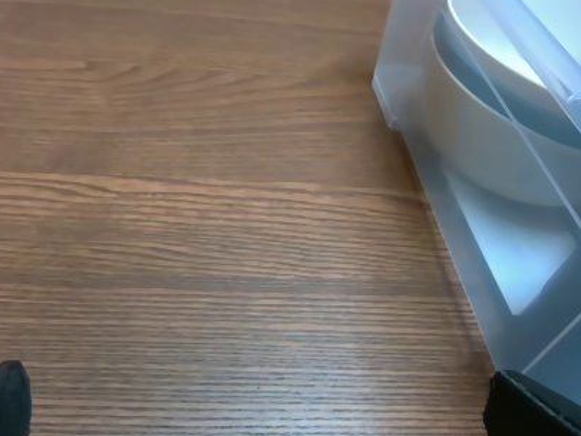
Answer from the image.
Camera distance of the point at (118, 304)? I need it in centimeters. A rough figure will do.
23
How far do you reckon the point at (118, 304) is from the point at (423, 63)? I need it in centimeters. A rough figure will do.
23
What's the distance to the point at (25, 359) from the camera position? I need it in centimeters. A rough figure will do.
20
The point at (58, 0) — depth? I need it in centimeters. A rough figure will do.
40
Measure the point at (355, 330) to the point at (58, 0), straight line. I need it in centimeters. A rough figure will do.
38
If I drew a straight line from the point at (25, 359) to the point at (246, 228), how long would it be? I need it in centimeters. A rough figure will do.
13
